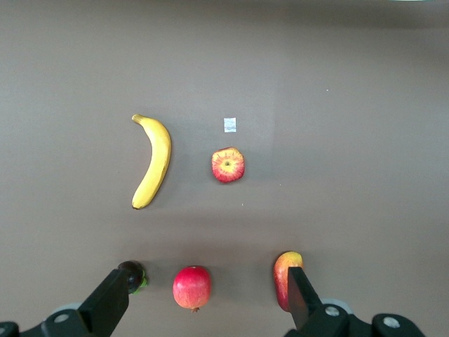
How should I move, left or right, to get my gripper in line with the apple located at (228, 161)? Right.
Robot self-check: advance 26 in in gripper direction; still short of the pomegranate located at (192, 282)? No.
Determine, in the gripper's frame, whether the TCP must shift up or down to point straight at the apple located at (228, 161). Up.
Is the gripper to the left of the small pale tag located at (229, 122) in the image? Yes.
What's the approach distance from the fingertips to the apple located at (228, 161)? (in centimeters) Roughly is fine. 35 cm.
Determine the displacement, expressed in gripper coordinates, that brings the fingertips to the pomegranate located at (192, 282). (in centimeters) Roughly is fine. 6 cm to the left / 18 cm down / 34 cm forward.
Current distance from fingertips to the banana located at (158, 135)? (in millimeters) 413 mm.
